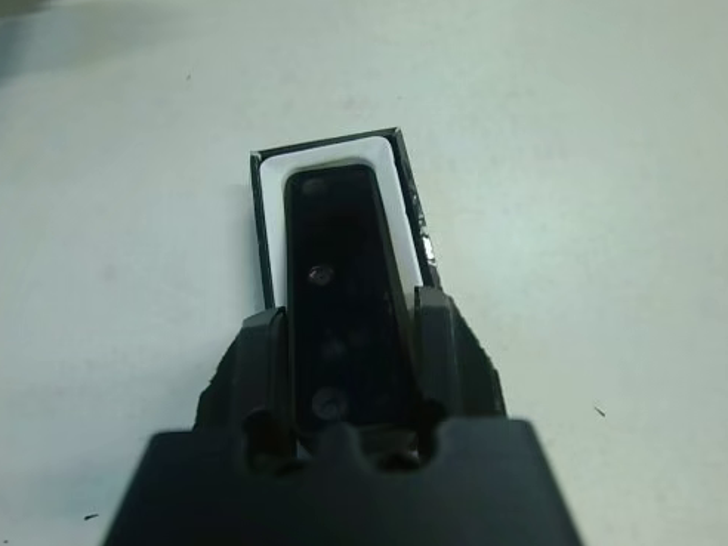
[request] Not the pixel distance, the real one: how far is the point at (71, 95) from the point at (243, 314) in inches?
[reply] ~4.7 inches.
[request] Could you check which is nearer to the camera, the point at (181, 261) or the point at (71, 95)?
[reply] The point at (181, 261).
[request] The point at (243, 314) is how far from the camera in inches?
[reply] ~5.6 inches.
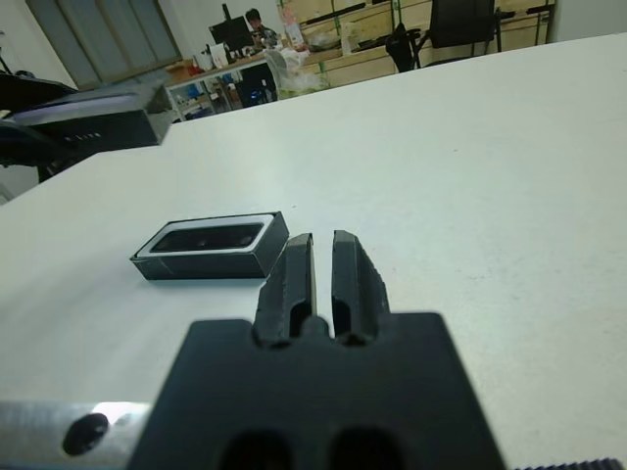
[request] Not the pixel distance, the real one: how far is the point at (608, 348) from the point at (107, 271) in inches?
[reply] ~12.8 inches.
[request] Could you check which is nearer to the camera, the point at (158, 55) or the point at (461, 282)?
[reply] The point at (461, 282).
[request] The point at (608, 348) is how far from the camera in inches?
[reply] ~4.2 inches.
